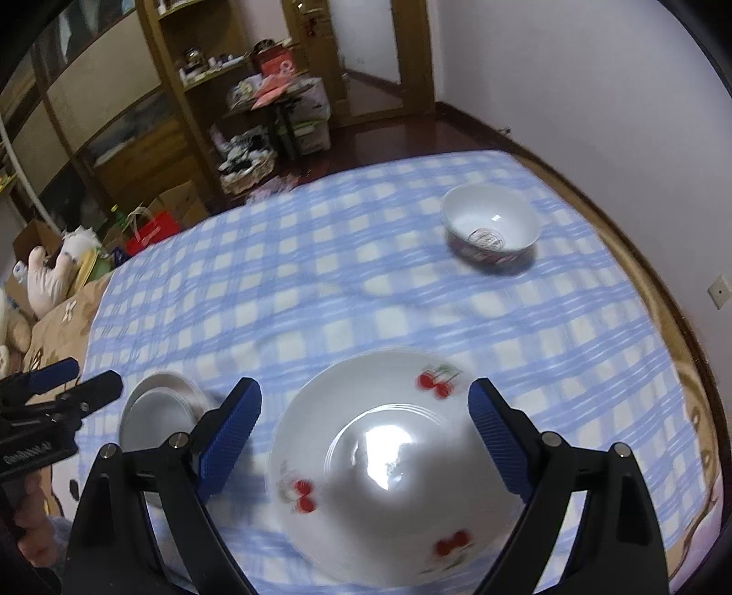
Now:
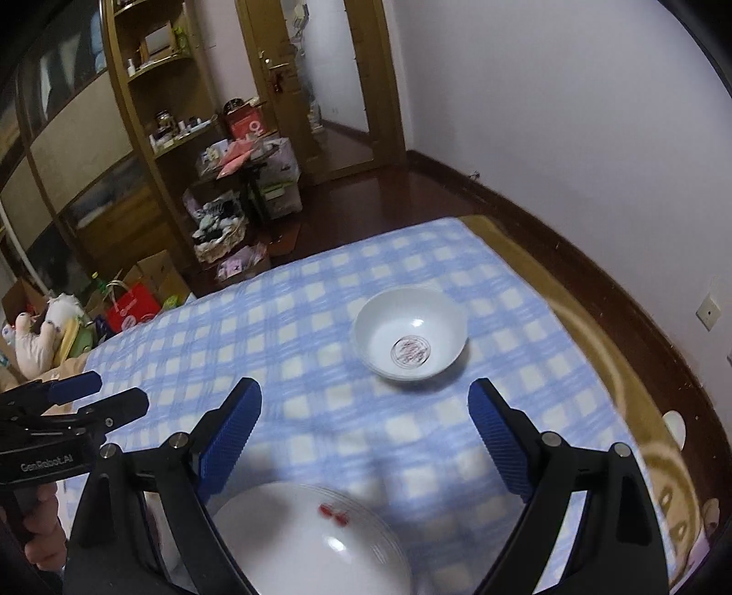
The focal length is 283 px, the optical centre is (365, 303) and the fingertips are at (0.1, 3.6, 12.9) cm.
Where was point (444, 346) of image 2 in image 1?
[517, 238]
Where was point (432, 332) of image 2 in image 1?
[504, 229]
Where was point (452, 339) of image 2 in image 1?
[525, 231]
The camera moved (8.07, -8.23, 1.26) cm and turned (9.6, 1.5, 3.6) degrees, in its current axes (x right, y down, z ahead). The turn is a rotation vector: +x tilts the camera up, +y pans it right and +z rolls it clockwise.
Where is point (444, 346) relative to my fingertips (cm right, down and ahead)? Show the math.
Same point in image 1: (517, 238)
Lens distortion: too large to triangulate
Depth ≈ 28.6 cm
Right of the camera ≈ 8.3 cm
Down from the camera ≈ 4.5 cm
From the fingertips = (right, down, depth) - fingertips = (8.3, 4.5, 28.6) - (0.1, 3.6, 12.9) = (8.2, 0.9, 15.7) cm
Between the fingers? no
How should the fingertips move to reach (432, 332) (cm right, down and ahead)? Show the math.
Same point in image 1: (504, 229)
Lens distortion: too large to triangulate
Depth ≈ 30.6 cm
Right of the camera ≈ 7.4 cm
Down from the camera ≈ 3.2 cm
From the fingertips = (right, down, depth) - fingertips = (7.4, 3.2, 30.6) - (0.1, 3.6, 12.9) = (7.3, -0.4, 17.7) cm
Between the fingers? no
